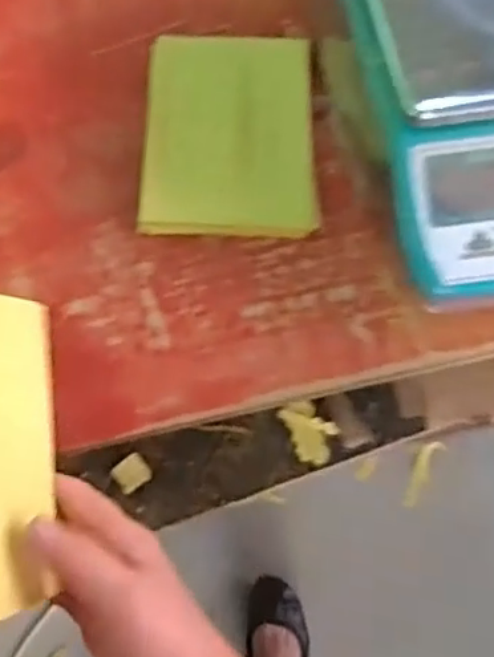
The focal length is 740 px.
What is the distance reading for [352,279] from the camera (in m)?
0.504

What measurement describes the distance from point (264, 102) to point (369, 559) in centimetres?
95.5

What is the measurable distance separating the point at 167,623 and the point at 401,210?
26.5cm

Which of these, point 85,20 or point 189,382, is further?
point 85,20

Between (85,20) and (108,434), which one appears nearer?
(108,434)

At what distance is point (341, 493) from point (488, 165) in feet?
3.090

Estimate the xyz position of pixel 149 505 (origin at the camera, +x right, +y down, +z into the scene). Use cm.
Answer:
(-12.5, 21.9, 96.4)

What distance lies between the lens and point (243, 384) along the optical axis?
47.9 cm

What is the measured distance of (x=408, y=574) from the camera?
130.1cm

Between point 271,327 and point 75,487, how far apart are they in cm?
16.2

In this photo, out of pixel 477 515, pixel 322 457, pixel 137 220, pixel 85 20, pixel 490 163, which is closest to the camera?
pixel 490 163

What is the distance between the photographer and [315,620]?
1304mm

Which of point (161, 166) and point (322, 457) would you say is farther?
point (322, 457)

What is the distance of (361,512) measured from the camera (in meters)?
1.316

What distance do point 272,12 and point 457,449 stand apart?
94.2 cm

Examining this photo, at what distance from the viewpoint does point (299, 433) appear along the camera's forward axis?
0.990 m

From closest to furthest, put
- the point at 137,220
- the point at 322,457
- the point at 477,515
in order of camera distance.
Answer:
the point at 137,220
the point at 322,457
the point at 477,515

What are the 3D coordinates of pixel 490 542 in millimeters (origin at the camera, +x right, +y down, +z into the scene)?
(385, 335, 1311)

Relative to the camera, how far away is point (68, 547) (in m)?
0.377

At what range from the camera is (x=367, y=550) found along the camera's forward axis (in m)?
1.307

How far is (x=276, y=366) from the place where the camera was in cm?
48.2

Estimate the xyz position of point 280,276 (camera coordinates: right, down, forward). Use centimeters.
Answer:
(2.2, -3.6, 50.7)

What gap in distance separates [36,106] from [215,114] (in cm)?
13.9
